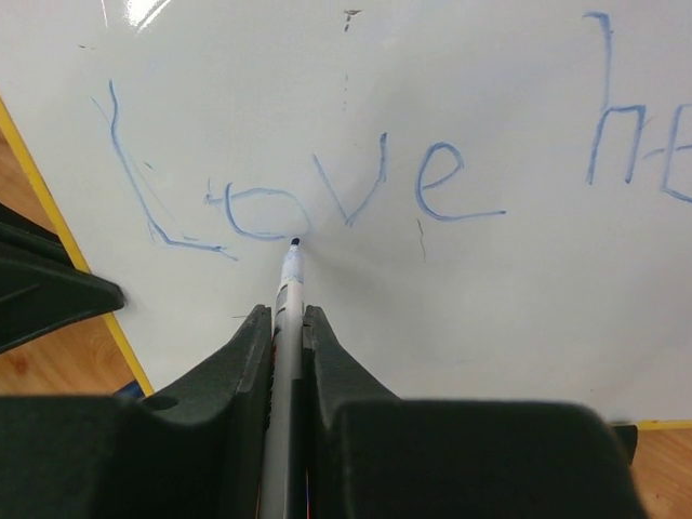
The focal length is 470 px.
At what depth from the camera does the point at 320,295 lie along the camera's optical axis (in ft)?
0.71

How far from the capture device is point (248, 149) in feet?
0.57

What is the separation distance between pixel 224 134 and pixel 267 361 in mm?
96

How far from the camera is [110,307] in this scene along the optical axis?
21.1 centimetres

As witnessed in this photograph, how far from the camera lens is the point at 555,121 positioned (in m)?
0.17

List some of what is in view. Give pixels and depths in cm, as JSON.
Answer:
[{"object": "thin marker", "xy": [291, 283], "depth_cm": 16.1}]

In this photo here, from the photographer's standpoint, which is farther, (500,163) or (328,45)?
(500,163)

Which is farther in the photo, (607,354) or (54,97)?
(607,354)

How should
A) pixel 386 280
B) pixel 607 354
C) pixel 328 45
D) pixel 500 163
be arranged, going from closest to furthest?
pixel 328 45
pixel 500 163
pixel 386 280
pixel 607 354

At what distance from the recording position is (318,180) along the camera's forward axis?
0.18 metres

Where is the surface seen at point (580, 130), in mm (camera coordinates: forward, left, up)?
(172, -83, 46)

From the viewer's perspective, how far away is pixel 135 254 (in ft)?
0.66

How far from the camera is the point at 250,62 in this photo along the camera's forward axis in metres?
0.16

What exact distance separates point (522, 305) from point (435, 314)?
39 millimetres

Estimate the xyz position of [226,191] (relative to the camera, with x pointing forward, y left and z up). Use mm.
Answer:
(184, 48, 27)

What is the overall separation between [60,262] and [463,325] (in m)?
0.19

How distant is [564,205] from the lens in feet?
0.62

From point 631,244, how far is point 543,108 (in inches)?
2.92
